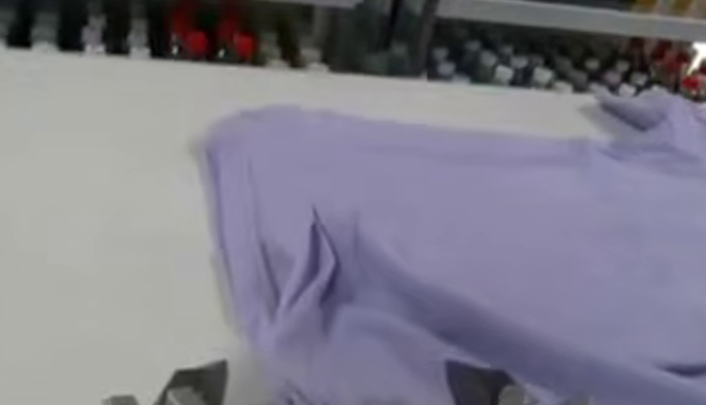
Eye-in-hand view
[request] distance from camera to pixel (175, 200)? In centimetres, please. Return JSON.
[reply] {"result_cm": 34.5}
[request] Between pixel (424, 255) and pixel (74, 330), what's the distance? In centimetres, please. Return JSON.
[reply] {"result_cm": 18.0}
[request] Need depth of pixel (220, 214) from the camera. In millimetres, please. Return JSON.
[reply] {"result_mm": 344}
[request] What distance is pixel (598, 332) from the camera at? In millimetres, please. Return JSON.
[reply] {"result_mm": 331}
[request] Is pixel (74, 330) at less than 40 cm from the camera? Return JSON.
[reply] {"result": true}
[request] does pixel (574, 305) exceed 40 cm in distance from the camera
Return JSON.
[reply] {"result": false}
